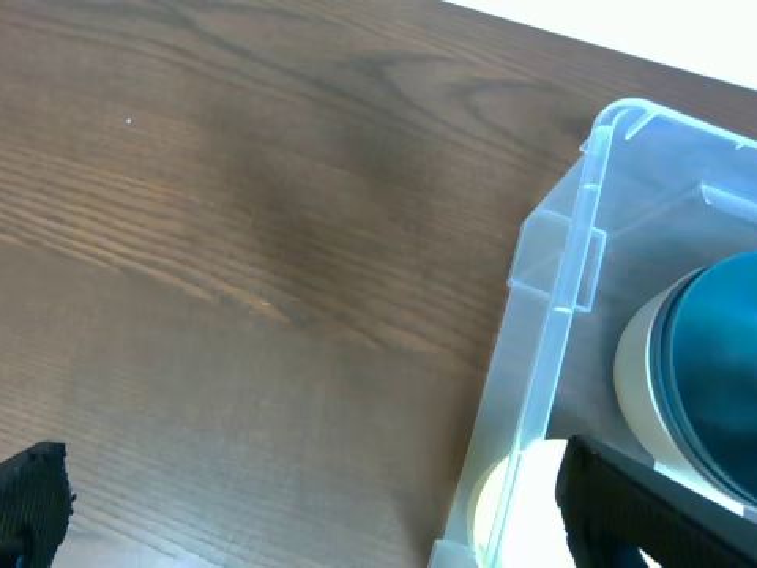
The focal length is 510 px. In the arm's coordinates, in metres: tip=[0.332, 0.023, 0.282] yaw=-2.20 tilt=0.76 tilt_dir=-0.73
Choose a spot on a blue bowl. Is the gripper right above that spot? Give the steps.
Blue bowl: pixel (729, 384)
Going straight down, the gripper lands at: (262, 448)
Offset right in the image ≈ 0.339 m
Offset up in the image ≈ 0.048 m
Image right, in the arm's axes = (cos(yaw), sin(yaw)) = (cos(-2.20), sin(-2.20)) = (-0.589, -0.808)
Image up, in the arm's axes = (-sin(yaw), cos(yaw)) = (0.808, -0.589)
Move = offset right × image right + offset up × image up = 0.339 × (-0.589, -0.808) + 0.048 × (0.808, -0.589) = (-0.161, -0.302) m
Target = tip + move = (0.332, 0.023) + (-0.161, -0.302) = (0.171, -0.279) m
Distance to move = √((-0.161)² + (-0.302)²) = 0.342 m
Lined up (within 0.02 m)? 0.342 ≥ 0.02, so no
